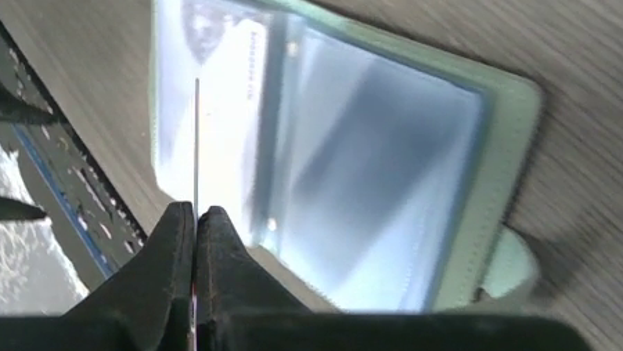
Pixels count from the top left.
1. does the point at (195,17) sit further than 39 centimetres away from the lens
no
2. What depth would a depth sensor at the camera report for the point at (107,236) (cm)? Roughly is fine. Don't use digits.
thirty-six centimetres
3. Which is farther away in this picture, the point at (116,289) or the point at (218,51)?
the point at (218,51)
4. Can you estimate how far the point at (198,65) is from the point at (107,236) (cm)? Roughly is fine. Don't use digits.
eighteen centimetres
5. How far into the scene is the point at (198,65), counting from the camera (cm)? Roughly is fine. Don't use digits.
twenty-two centimetres
